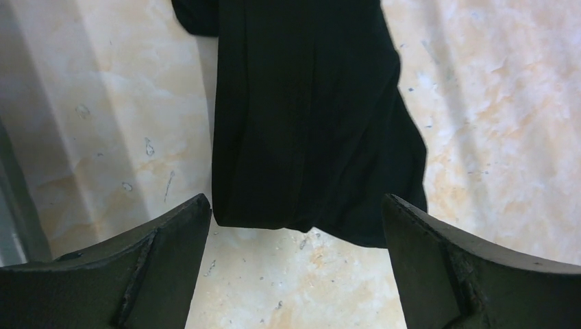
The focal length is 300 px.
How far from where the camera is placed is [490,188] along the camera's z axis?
0.268m

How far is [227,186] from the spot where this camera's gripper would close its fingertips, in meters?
0.045

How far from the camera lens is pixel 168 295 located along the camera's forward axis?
0.101 metres

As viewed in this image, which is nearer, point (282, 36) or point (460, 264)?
point (460, 264)

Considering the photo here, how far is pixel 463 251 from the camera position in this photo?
0.257ft

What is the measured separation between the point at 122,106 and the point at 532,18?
1.223 feet

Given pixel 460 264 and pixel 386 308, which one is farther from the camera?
pixel 386 308

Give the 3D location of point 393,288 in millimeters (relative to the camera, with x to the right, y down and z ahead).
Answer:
(77, 97, 231)

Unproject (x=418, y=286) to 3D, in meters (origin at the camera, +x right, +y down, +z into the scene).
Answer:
(0.044, 0.043, 0.104)

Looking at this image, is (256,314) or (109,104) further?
(256,314)

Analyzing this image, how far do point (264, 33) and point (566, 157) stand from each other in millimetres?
342

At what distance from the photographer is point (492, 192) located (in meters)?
0.270

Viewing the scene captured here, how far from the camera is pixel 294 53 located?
0.166m

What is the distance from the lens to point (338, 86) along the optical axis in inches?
6.82

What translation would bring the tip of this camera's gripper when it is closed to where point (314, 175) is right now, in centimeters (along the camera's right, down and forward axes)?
(1.1, -1.3, 2.7)

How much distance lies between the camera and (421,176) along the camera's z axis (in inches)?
8.74

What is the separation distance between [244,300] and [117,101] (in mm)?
143

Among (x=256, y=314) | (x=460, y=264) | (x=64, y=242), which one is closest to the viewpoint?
(x=460, y=264)

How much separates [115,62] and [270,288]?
167 millimetres

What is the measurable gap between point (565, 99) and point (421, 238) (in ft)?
1.086

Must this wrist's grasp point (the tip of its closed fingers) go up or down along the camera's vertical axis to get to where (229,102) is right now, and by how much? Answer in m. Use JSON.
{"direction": "up", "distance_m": 0.054}

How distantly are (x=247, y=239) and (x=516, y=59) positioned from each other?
0.301 m

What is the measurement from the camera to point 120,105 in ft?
0.549

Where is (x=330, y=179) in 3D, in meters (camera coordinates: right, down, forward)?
(0.021, 0.009, 0.181)

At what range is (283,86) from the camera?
0.167 m

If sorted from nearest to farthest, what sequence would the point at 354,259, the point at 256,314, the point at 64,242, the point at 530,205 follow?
1. the point at 64,242
2. the point at 256,314
3. the point at 354,259
4. the point at 530,205

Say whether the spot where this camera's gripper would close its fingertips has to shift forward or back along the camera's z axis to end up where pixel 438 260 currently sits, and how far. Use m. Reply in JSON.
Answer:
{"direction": "back", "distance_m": 0.060}
